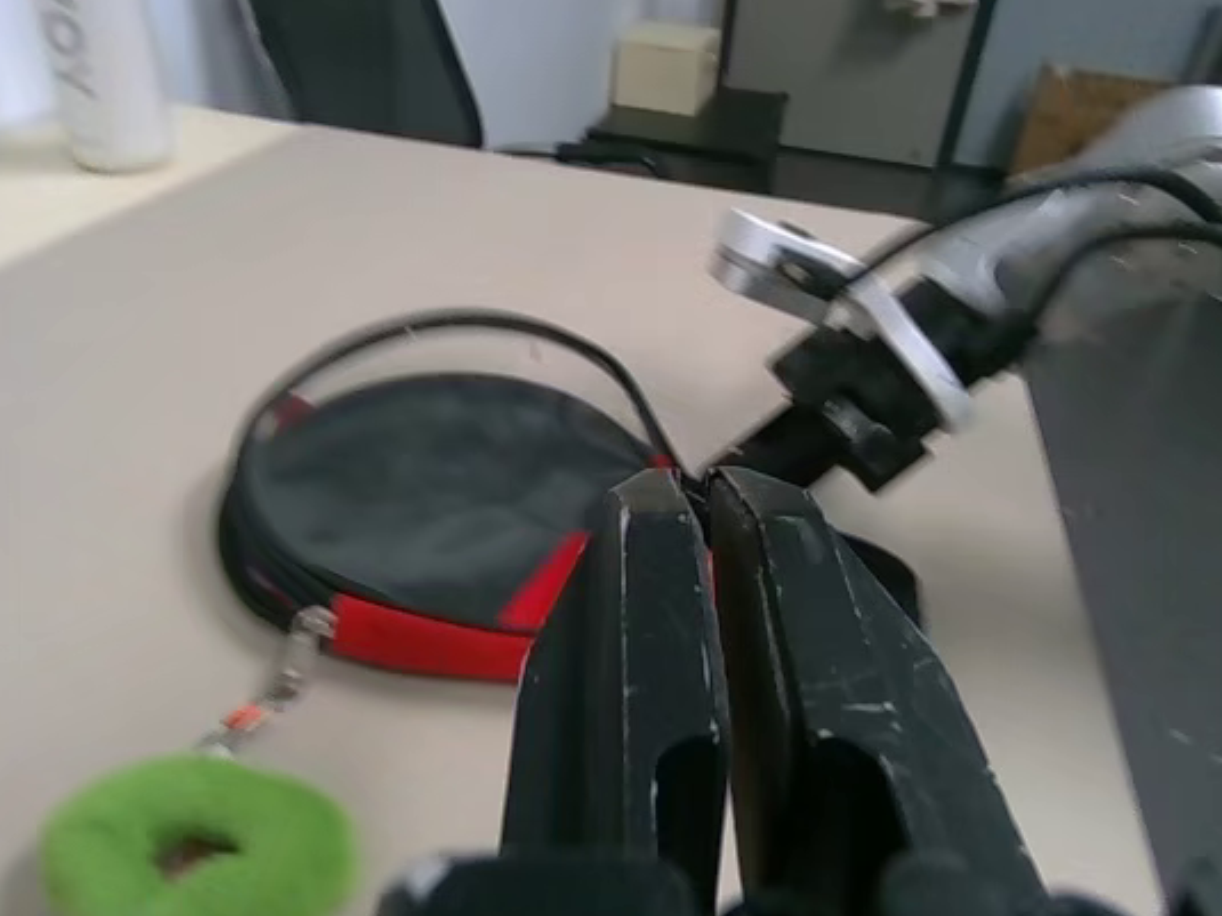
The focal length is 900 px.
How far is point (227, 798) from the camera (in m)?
0.237
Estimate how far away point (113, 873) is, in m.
0.216
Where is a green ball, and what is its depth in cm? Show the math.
Position in the image: (272, 841)
Edges: (42, 860), (355, 860)
Size in pixels = 355 − 42 = 313 px
Physical size ≈ 7.6 cm
Distance = focal length × physical size / size in pixels = 900 × 7.6 / 313 = 21.9 cm
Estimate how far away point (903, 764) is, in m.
0.063
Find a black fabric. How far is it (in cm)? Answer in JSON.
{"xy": [430, 492], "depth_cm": 35.6}
